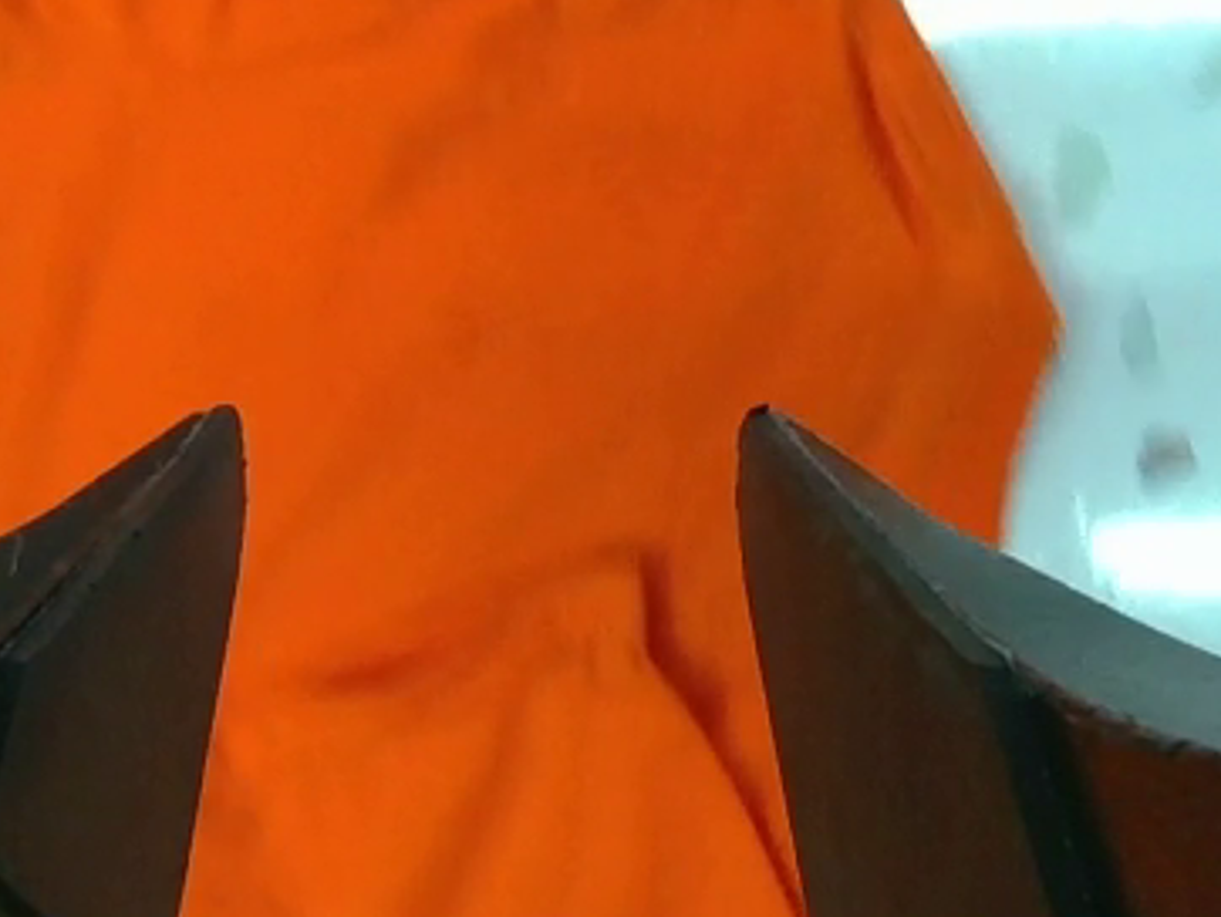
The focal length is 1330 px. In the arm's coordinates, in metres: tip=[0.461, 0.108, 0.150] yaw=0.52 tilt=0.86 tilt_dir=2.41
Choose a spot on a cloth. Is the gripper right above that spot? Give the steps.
Cloth: pixel (379, 65)
Where the gripper would land: (712, 331)
Error right in the image ~ -0.073 m
Error up in the image ~ 0.056 m
Image right, in the arm's axes = (cos(yaw), sin(yaw)) = (cos(0.52), sin(0.52)) = (0.868, 0.497)
Image up, in the arm's axes = (-sin(yaw), cos(yaw)) = (-0.497, 0.868)
Move = error right * image right + error up * image up = -0.073 * (0.868, 0.497) + 0.056 * (-0.497, 0.868) = (-0.091, 0.012) m
Goal = tip + move = (0.461, 0.108) + (-0.091, 0.012) = (0.370, 0.120) m
Length of the move = sqrt((-0.091)**2 + 0.012**2) = 0.092 m
Lined up (within 0.02 m)? 0.092 >= 0.02, so no
